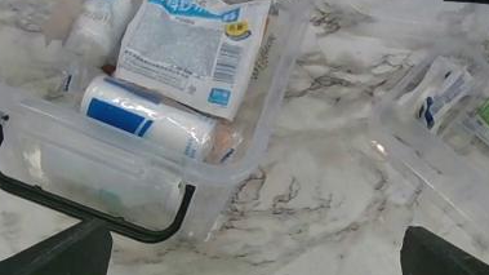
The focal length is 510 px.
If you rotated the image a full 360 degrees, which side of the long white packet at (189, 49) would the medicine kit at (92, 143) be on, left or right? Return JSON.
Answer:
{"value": "left"}
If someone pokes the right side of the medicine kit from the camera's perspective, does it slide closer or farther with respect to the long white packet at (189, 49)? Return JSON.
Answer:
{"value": "farther"}
